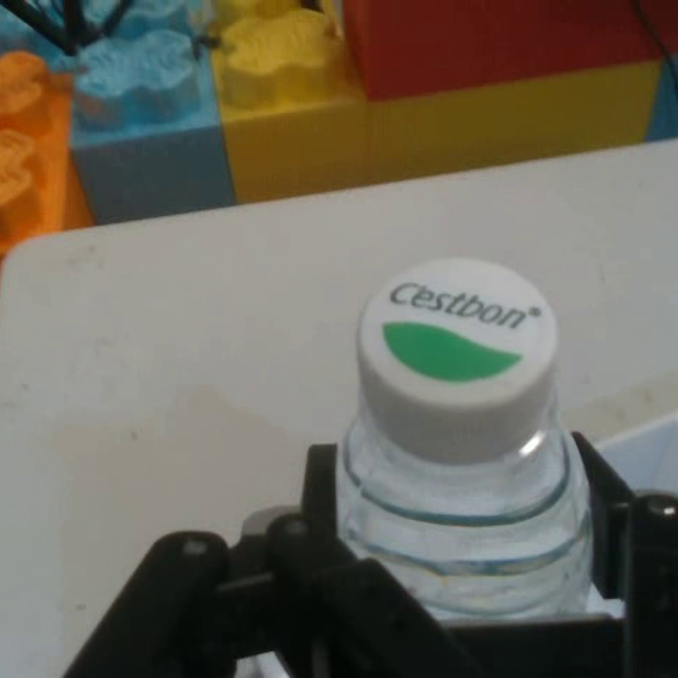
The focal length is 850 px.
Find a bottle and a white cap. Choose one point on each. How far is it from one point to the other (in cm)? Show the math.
Bottle: pixel (464, 483), depth: about 14.8 cm
White cap: pixel (456, 335), depth: about 14.2 cm
Offset across the image: about 2.6 cm
Depth offset = 14.8 - 14.2 = 0.6 cm
Total distance = sqrt(offset across the image^2 + depth offset^2) = sqrt(2.6^2 + 0.6^2) = 2.7 cm
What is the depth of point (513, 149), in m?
0.89
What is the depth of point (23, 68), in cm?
86.1
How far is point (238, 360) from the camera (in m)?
0.50
